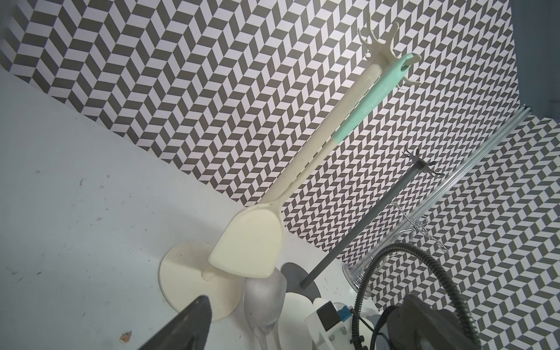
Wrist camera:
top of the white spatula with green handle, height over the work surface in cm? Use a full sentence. The top of the white spatula with green handle is 39.2cm above the work surface.
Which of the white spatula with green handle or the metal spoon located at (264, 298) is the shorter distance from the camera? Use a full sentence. Of the white spatula with green handle and the metal spoon located at (264, 298), the camera is closer to the white spatula with green handle.
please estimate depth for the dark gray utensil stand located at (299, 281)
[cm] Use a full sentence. The depth at the dark gray utensil stand located at (299, 281) is 51.9cm.
